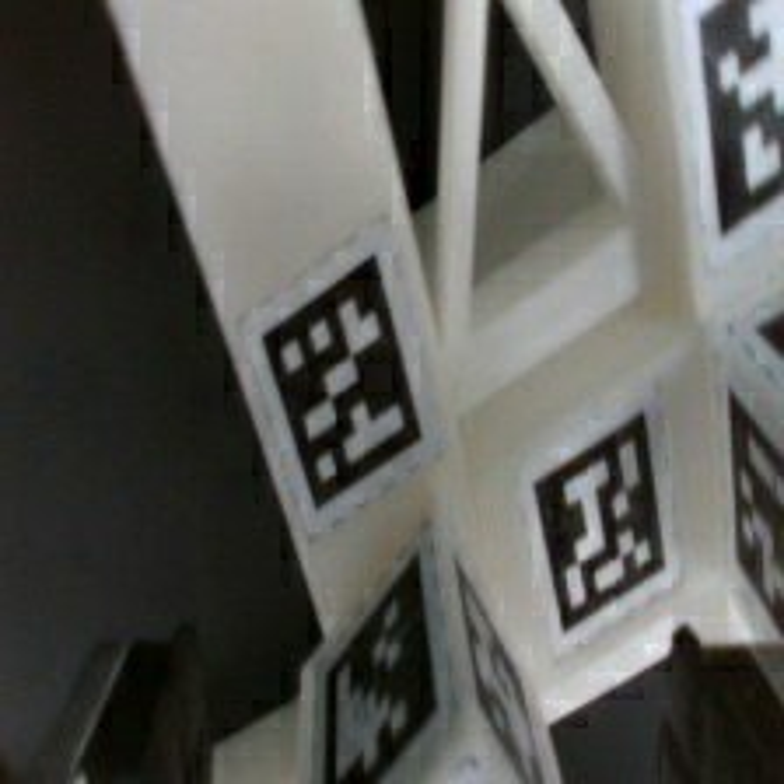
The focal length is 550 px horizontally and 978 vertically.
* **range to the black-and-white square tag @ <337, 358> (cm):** 9
